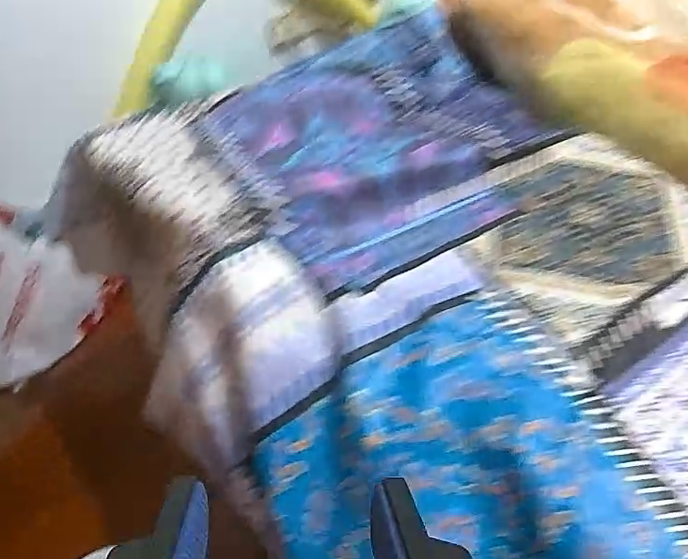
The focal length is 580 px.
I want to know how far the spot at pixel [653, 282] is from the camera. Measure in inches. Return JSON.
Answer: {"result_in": 15.5}
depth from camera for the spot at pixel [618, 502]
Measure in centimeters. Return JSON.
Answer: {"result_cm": 28.8}
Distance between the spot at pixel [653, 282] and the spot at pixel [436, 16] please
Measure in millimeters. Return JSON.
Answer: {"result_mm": 485}
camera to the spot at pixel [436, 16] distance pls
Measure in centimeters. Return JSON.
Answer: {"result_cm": 71.5}
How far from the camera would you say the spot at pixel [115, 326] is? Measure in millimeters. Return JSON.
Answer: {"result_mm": 1003}
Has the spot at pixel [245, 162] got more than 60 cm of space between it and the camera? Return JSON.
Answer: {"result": false}
